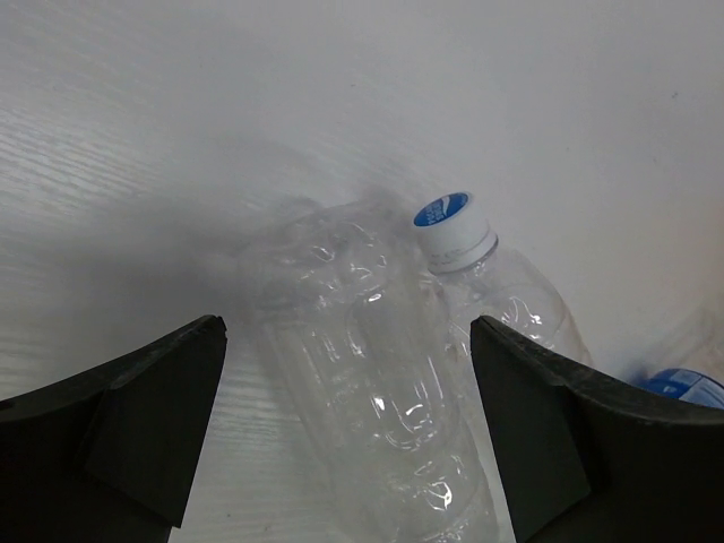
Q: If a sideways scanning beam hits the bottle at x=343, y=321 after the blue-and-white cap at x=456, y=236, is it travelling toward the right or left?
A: Left
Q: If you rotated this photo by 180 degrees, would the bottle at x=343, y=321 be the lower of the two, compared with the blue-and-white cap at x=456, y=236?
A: No
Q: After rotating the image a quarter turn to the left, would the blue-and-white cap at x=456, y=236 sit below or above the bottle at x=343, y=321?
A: Above
